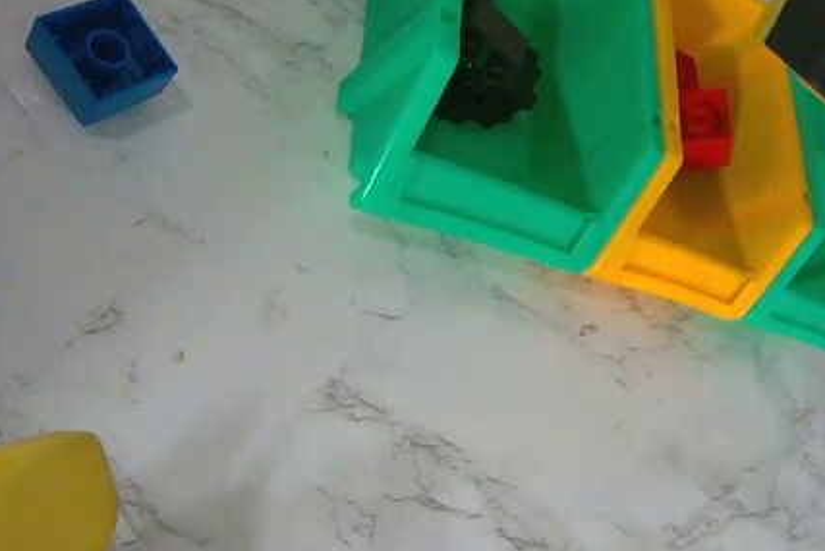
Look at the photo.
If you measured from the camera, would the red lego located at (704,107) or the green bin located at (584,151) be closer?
the green bin
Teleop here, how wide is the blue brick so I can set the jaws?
3.6 cm
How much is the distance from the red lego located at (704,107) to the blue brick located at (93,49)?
29.5 cm
